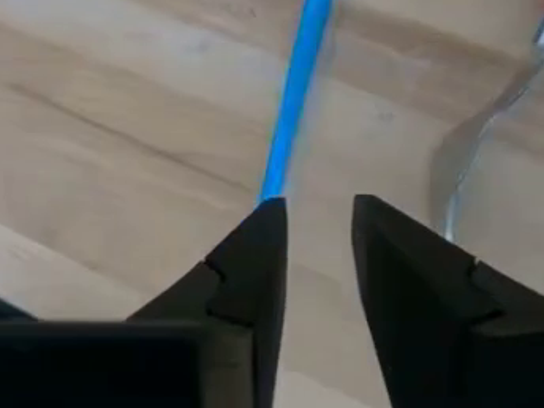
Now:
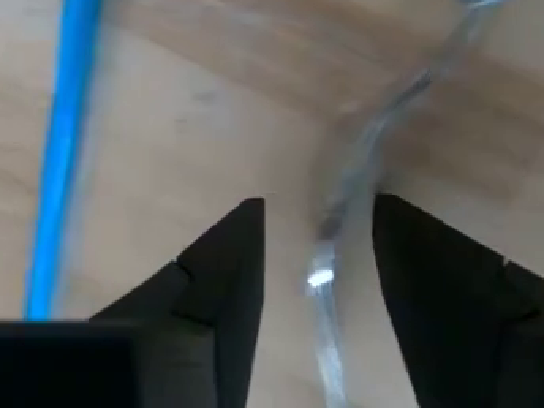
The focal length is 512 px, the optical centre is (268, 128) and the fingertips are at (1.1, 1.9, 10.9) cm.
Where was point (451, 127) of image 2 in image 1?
out of view
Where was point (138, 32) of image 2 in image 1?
[337, 78]
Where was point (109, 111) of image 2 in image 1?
[314, 130]
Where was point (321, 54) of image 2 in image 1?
[470, 84]
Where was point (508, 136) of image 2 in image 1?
out of view
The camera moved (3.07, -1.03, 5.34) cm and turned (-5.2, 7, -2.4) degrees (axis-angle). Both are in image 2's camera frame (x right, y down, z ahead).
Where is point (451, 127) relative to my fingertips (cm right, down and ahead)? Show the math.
Same point in image 1: out of view, so can't triangulate
Estimated depth ≈ 9.9 cm
Right of the camera = (x - centre x) × depth / focal length = (451 - 268) × 9.9 / 512 = 3.5 cm
Down from the camera = (y - centre y) × depth / focal length = (127 - 128) × 9.9 / 512 = 0.0 cm
Offset = (right, down, depth) - fingertips = (3.5, 0.0, 9.9) - (1.1, 1.9, 10.9) = (2.4, -1.9, -1.0) cm
Between the fingers? no
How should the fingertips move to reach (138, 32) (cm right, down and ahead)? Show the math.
Same point in image 1: (337, 78)
Lens distortion: small
Without the rotation = (337, 78) rotated by (5.2, -7, 2.4) degrees = (277, 33)
Disparity in x = 277 - 138 = 139 px
Pixels from centre = 277 - 268 = 9 px
Depth = (focal length × move right - pixels from centre × move ahead) / disparity = (512 × 3.07 - 9 × 5.34) / 139 = (1571.84 - 48.06) / 139 = 1523.78 / 139 = 11.0 cm
Right of the camera = (x - centre x) × depth / focal length = (138 - 268) × 11.0 / 512 = -2.8 cm
Down from the camera = (y - centre y) × depth / focal length = (32 - 128) × 11.0 / 512 = -2.1 cm
Offset = (right, down, depth) - fingertips = (-2.8, -2.1, 11.0) - (1.1, 1.9, 10.9) = (-3.9, -4.0, 0.1) cm
Between the fingers? no
